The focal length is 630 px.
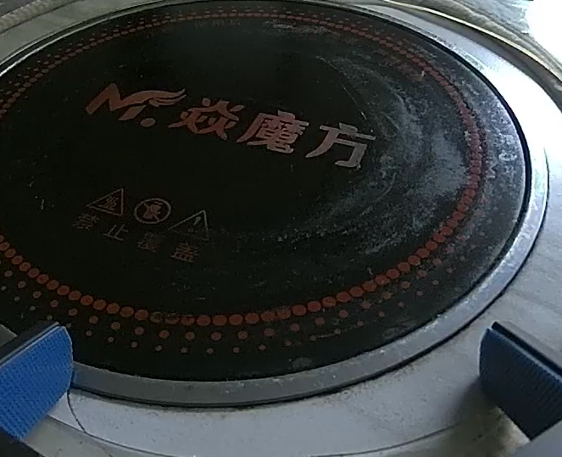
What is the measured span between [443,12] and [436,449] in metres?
0.243

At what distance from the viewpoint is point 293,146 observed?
0.228 metres

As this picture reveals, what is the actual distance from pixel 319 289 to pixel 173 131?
9.4 centimetres

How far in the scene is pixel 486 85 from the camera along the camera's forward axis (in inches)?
10.41

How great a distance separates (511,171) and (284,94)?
0.096 m

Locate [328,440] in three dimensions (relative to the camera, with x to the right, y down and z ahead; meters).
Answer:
(0.011, 0.051, 0.144)

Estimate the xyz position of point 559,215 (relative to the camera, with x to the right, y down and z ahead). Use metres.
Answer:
(0.095, -0.003, 0.201)

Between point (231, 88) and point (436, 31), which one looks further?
point (436, 31)

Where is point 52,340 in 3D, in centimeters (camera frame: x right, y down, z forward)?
(-4.3, 2.2, 11.3)

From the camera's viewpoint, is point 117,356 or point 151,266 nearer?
point 117,356

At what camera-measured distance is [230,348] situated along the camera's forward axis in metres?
0.164

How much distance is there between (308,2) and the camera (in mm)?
318

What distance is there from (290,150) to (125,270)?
7.7 cm

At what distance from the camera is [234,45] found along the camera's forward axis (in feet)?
0.931

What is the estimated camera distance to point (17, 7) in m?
0.318

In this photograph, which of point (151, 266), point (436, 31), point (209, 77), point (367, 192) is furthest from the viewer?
point (436, 31)

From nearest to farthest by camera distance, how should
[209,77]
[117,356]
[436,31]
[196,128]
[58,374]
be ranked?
[58,374] → [117,356] → [196,128] → [209,77] → [436,31]

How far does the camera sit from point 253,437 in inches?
5.71

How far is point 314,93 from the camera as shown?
0.835ft

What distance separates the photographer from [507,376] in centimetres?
12.7

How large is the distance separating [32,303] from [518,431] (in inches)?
5.37

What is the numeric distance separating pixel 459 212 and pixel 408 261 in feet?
0.097

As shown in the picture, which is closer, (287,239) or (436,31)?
(287,239)
